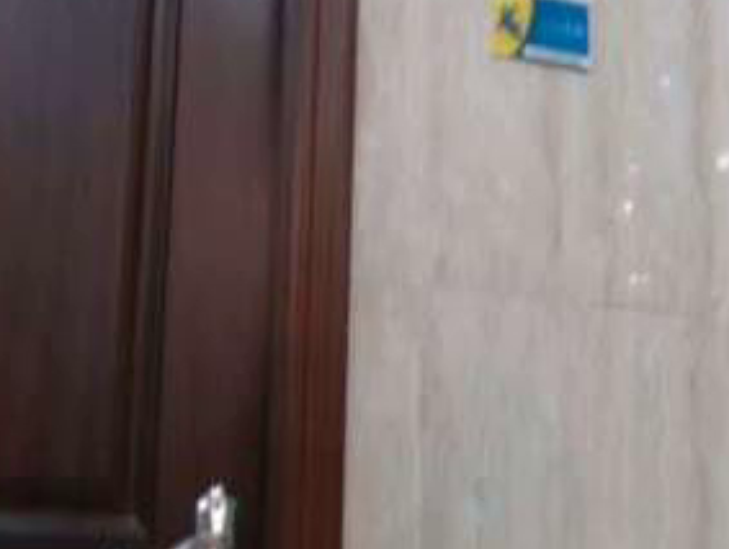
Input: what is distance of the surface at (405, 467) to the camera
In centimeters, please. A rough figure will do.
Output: 87 centimeters
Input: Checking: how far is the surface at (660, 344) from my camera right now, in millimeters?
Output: 941 millimeters
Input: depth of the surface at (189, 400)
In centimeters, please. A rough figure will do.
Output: 94 centimeters
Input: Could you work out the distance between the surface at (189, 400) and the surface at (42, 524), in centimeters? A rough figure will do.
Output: 18 centimeters
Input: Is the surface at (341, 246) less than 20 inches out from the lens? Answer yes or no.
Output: no
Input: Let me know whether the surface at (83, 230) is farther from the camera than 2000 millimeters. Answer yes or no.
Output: no
